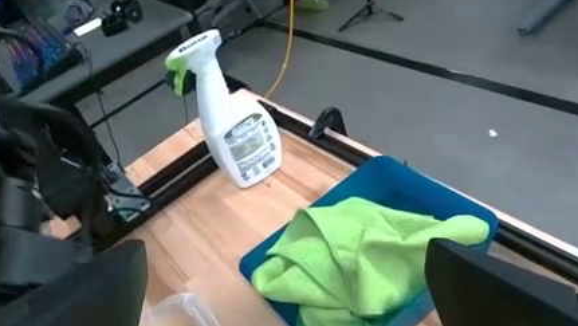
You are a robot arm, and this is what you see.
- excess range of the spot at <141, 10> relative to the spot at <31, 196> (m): 0.80
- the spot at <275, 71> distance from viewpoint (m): 2.85
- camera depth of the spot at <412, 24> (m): 2.82
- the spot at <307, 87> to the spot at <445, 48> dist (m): 0.78
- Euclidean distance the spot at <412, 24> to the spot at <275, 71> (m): 0.89
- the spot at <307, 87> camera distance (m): 2.59
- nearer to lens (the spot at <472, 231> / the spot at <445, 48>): spot at <472, 231>
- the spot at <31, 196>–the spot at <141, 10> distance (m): 0.93
